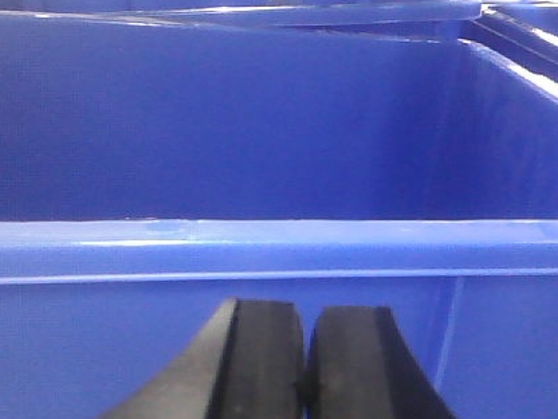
> Distance between the blue bin at (281,261) and the spot at pixel (302,50) please
(Unit: m) Return JSON.
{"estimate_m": 0.341}
> the blue bin at (281,261) vs the spot at pixel (498,100), which is further away
Return JSON.
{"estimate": "spot at pixel (498,100)"}
> Which one's nearer, the spot at pixel (333,167) or the spot at pixel (175,275)? Return JSON.
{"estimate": "spot at pixel (175,275)"}
> Distance from camera: which is greater, the spot at pixel (376,30) or the spot at pixel (380,251)? Return JSON.
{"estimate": "spot at pixel (376,30)"}
> Pick the farther one: the spot at pixel (302,50) or the spot at pixel (358,242). Return JSON.
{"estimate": "spot at pixel (302,50)"}
